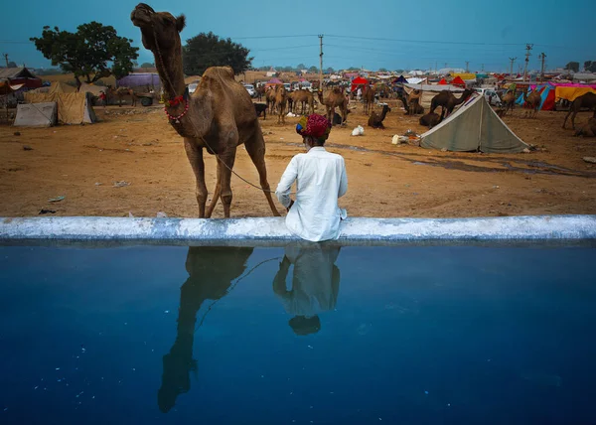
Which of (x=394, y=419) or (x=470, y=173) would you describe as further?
(x=470, y=173)

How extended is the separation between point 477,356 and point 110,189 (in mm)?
6985

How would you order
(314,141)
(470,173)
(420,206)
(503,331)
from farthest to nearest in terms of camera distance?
(470,173)
(420,206)
(314,141)
(503,331)

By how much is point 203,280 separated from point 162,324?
2.17 ft

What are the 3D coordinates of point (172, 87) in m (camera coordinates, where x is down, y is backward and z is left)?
(-1.03, -3.83, 1.04)

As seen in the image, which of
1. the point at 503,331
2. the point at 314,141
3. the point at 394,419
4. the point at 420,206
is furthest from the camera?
the point at 420,206

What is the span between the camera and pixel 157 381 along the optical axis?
2646 mm

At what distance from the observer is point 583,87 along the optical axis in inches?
1094

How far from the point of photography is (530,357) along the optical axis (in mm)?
2883

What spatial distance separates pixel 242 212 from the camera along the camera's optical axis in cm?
664

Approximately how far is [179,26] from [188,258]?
1958 mm

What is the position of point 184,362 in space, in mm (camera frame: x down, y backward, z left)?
(912, -2807, 689)

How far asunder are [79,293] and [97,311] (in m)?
0.36

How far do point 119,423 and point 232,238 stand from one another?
2033mm

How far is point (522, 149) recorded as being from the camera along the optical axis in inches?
529

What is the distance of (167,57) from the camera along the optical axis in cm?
370

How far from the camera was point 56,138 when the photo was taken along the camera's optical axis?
15.0 meters

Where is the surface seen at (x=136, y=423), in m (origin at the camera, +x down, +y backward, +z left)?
(1.07, -2.35, 0.82)

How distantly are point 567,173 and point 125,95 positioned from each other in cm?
3014

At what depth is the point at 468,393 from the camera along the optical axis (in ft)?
8.43

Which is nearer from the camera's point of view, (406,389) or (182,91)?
(406,389)

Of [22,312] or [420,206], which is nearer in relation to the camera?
[22,312]

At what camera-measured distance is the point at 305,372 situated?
2.71m
